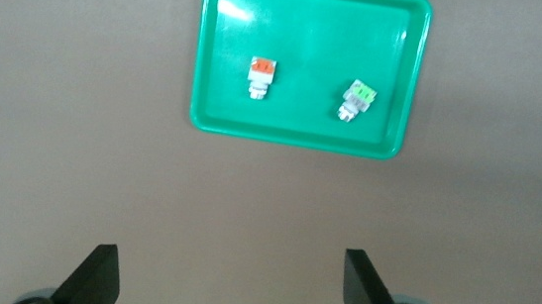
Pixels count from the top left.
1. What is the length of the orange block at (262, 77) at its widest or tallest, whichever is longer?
It's about 6.2 centimeters long.
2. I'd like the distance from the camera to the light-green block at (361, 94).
It's 58.2 centimeters away.
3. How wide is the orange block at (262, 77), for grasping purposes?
Approximately 3.8 centimeters.
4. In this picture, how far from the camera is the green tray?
59.0 centimeters or so.
